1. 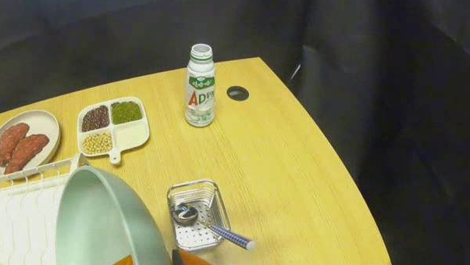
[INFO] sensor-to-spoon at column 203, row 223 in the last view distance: 37.4 centimeters
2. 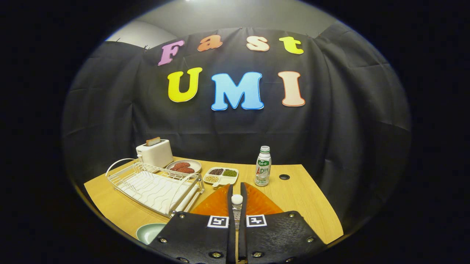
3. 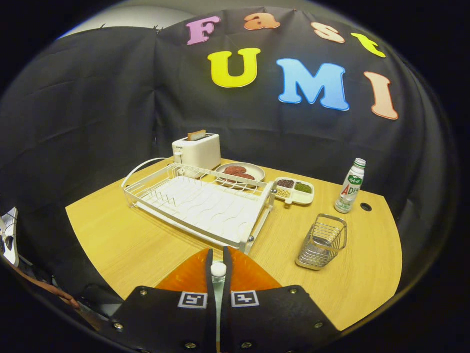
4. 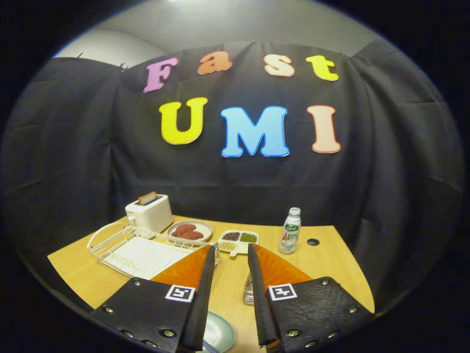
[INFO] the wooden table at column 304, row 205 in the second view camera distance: 32.0 centimeters
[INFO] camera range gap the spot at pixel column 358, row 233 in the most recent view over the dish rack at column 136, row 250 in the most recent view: 22.6 centimeters
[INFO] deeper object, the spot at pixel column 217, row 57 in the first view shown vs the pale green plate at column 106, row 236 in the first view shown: The spot at pixel column 217, row 57 in the first view shown
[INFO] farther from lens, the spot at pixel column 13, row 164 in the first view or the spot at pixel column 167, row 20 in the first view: The spot at pixel column 167, row 20 in the first view
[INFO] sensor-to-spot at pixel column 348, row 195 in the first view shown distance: 47.6 centimeters
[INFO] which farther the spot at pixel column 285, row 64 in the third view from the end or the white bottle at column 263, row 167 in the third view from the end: The spot at pixel column 285, row 64 in the third view from the end
